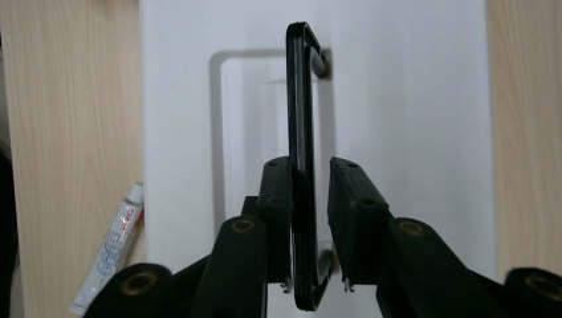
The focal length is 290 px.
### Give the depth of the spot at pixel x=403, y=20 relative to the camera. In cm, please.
13.7 cm

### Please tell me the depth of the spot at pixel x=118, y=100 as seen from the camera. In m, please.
0.276 m

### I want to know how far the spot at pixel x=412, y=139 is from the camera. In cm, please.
13.8 cm

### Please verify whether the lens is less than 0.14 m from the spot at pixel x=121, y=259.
nope

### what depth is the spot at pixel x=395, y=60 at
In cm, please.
13.8 cm

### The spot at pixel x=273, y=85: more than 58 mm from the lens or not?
yep

